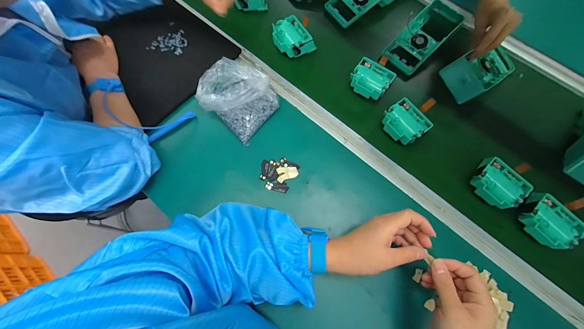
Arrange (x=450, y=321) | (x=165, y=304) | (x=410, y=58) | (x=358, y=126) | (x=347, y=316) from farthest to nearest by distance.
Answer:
(x=410, y=58) → (x=358, y=126) → (x=347, y=316) → (x=450, y=321) → (x=165, y=304)

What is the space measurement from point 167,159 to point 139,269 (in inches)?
10.19

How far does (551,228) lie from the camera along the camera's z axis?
15.70 inches

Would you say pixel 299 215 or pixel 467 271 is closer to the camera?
pixel 467 271

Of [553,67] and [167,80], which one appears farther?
[553,67]

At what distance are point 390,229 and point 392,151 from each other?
18.6cm

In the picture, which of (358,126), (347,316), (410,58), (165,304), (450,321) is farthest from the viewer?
(410,58)

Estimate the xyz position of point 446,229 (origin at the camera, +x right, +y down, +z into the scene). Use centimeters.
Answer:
(26.3, 11.1, 43.2)

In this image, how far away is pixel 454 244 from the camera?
433 mm

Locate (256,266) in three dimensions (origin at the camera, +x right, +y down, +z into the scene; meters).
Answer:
(-0.046, 0.131, 0.326)

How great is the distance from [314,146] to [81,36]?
0.423 m

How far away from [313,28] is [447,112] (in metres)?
0.346

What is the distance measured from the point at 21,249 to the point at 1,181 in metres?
1.174

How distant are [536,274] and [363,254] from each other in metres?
0.331

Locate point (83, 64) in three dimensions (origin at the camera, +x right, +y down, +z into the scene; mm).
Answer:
(-371, -178, 450)

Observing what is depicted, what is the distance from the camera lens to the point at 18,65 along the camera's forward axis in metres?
0.300

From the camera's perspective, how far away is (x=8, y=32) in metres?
0.303

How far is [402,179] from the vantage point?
1.492 ft

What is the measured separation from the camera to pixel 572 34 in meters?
1.022

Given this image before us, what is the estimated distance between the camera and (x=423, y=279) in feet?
1.154

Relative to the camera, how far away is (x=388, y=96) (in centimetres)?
53.0

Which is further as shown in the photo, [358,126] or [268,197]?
[358,126]

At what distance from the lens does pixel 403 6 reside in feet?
1.952
